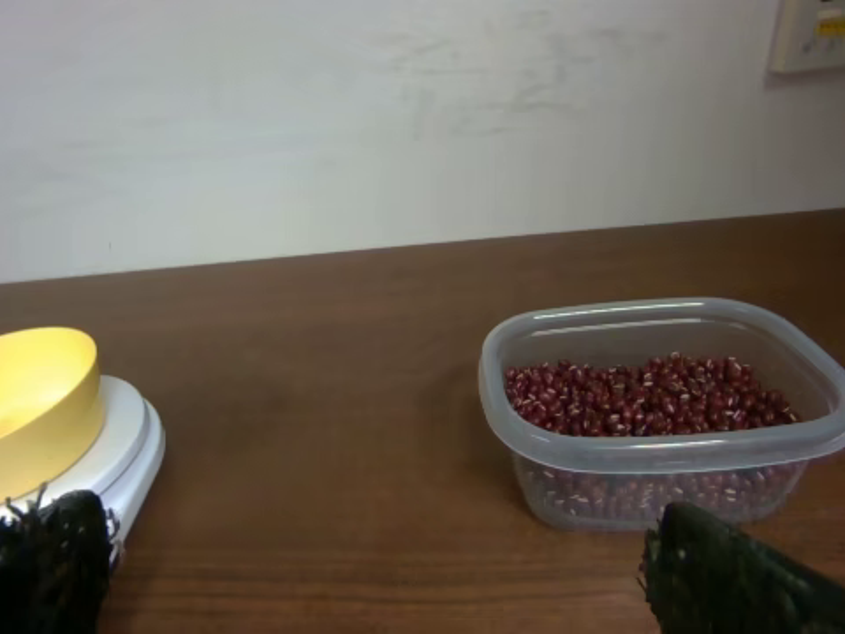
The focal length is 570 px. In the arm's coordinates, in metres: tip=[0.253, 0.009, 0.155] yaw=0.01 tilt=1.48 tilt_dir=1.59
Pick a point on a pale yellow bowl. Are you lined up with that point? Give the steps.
Pale yellow bowl: at (29, 384)
Going straight down, the gripper lands: below the image
Offset right in the image: about -0.247 m
Offset up in the image: about 0.226 m
Image right, in the arm's axes = (cos(yaw), sin(yaw)) = (cos(0.01), sin(0.01)) = (1.000, 0.010)
Image up, in the arm's axes = (-sin(yaw), cos(yaw)) = (-0.010, 1.000)
Move = offset right * image right + offset up * image up = -0.247 * (1.000, 0.010) + 0.226 * (-0.010, 1.000) = (-0.249, 0.224) m
Goal = tip + move = (0.253, 0.009) + (-0.249, 0.224) = (0.004, 0.233) m
Distance to move = sqrt((-0.249)^2 + 0.224^2) = 0.335 m
Lined up (within 0.02 m)? 0.335 >= 0.02, so no
